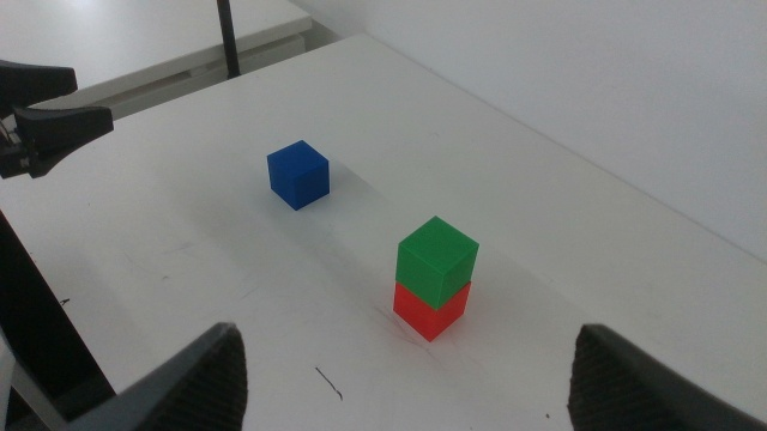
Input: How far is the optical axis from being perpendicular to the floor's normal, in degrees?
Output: 46
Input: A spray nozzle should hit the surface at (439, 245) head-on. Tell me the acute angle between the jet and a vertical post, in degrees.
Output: 1
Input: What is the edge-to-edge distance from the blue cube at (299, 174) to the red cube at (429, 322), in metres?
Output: 0.166
